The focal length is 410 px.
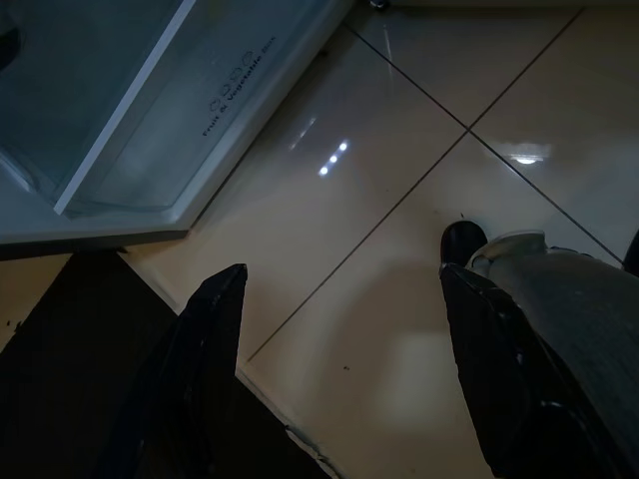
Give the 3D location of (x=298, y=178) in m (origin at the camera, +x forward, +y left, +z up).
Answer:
(0.627, 0.038, 0.093)

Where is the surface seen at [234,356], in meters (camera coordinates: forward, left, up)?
(0.097, 0.021, -0.028)

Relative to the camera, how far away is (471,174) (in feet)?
1.892

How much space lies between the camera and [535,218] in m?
0.562

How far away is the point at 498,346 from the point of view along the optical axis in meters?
0.079

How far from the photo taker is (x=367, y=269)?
2.032 ft

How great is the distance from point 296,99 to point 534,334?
588 mm

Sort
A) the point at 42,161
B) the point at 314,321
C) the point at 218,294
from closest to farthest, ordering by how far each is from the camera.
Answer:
the point at 218,294
the point at 42,161
the point at 314,321

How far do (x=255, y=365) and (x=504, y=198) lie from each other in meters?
0.458

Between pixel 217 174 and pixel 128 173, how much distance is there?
0.511 ft

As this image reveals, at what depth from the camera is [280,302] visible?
0.651 meters

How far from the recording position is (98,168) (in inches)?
15.57

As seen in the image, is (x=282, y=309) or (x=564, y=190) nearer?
(x=564, y=190)

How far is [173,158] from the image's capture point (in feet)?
1.673

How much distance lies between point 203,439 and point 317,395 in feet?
2.000

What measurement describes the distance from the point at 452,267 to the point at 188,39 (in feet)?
1.193

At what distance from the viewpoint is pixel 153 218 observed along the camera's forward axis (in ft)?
1.846

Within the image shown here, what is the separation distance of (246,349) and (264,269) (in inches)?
5.34

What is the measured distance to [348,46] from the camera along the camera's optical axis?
59.1cm

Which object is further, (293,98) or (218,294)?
(293,98)

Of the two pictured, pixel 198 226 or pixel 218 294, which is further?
pixel 198 226

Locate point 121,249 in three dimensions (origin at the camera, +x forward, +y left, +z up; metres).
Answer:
(0.689, 0.340, -0.019)

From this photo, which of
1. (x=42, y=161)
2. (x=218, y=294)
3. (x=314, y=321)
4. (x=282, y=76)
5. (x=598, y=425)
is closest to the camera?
(x=598, y=425)
